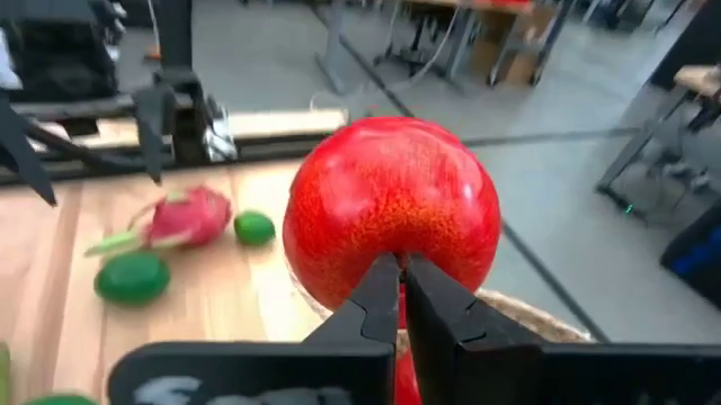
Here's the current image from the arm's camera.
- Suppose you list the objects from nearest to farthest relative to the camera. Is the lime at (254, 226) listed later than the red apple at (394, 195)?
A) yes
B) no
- A) yes
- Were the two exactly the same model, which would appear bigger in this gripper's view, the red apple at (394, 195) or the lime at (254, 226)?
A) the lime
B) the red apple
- B) the red apple
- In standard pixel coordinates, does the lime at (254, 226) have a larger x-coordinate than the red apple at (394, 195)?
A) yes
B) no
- B) no
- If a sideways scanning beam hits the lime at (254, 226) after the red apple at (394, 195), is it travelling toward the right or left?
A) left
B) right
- A) left
